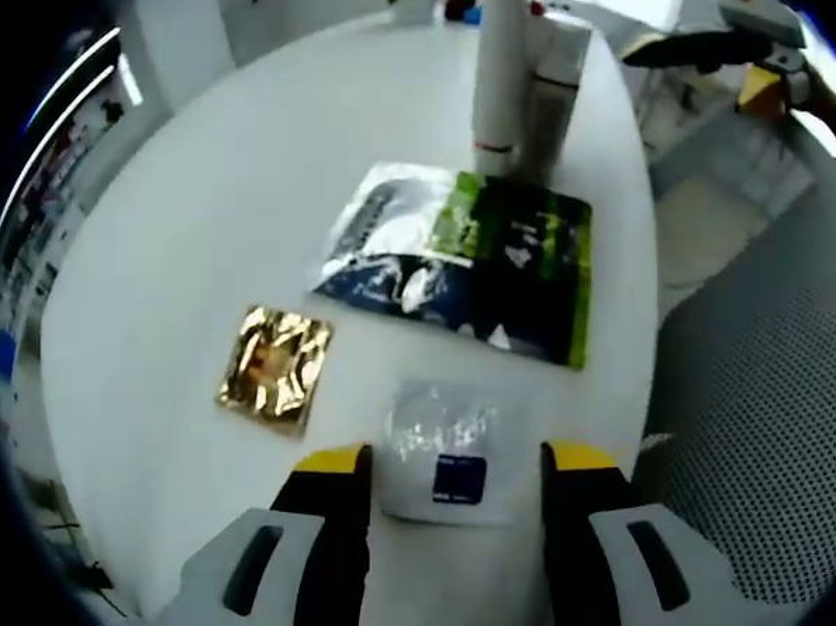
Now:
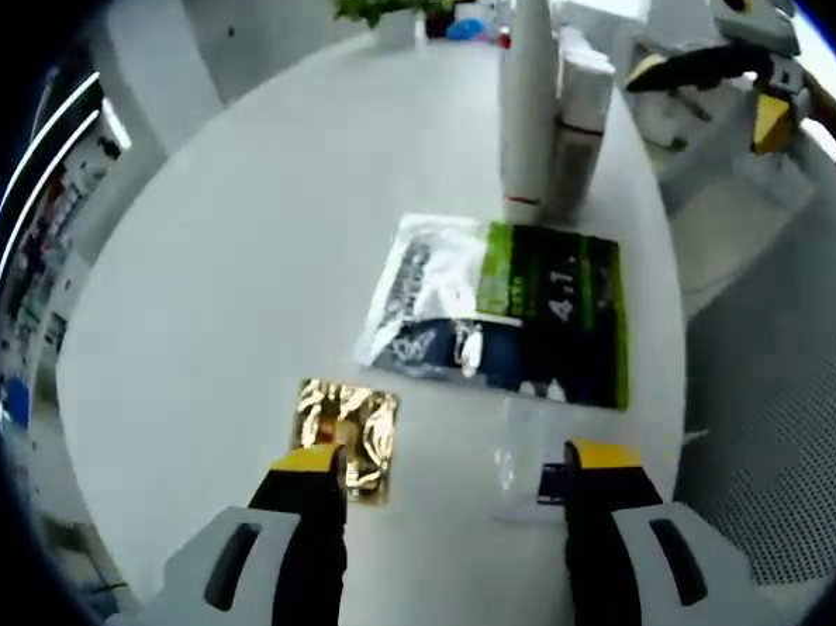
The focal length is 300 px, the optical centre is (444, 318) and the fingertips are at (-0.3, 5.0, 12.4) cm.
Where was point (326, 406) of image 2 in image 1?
[264, 332]
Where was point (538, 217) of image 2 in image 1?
[508, 170]
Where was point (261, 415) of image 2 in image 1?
[207, 339]
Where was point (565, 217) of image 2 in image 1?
[536, 174]
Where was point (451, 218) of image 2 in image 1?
[419, 166]
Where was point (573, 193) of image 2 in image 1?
[547, 150]
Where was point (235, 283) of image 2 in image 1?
[210, 219]
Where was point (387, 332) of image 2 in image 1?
[335, 264]
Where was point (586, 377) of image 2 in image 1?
[536, 328]
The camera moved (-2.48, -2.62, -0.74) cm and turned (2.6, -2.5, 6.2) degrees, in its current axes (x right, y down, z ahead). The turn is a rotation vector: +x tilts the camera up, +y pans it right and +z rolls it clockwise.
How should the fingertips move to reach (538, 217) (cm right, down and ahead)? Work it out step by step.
In image 1: (508, 170)
Lens distortion: too large to triangulate
Depth by eye ~ 19.0 cm
Right of the camera ~ 6.4 cm
Down from the camera ~ -7.0 cm
From the fingertips = (right, down, depth) - fingertips = (6.4, -7.0, 19.0) - (-0.3, 5.0, 12.4) = (6.7, -12.0, 6.6) cm
Is that point where the fingertips would close? no
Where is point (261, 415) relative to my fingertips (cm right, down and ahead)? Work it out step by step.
In image 1: (207, 339)
Lens distortion: too large to triangulate
Depth by eye ~ 16.0 cm
Right of the camera ~ -11.9 cm
Down from the camera ~ 6.2 cm
From the fingertips = (right, down, depth) - fingertips = (-11.9, 6.2, 16.0) - (-0.3, 5.0, 12.4) = (-11.6, 1.2, 3.6) cm
Is that point where the fingertips would close? no
